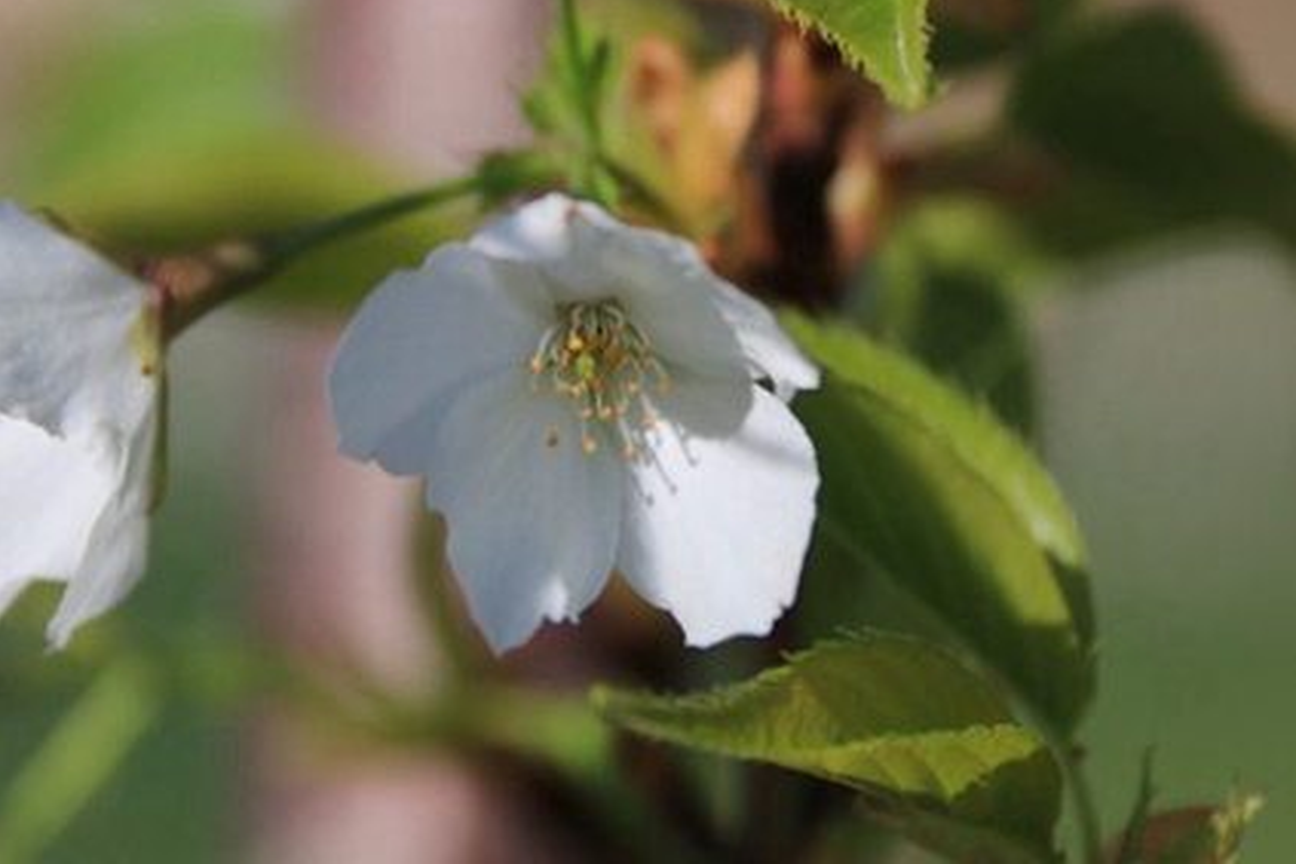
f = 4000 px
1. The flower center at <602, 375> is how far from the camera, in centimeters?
About 26.8 cm
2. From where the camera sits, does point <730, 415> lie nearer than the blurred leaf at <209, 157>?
Yes
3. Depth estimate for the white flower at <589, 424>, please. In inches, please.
About 10.5 in
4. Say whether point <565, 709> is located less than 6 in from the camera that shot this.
No
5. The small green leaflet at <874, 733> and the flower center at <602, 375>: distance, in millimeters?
About 38 mm
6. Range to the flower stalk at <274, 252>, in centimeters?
About 26.6 cm
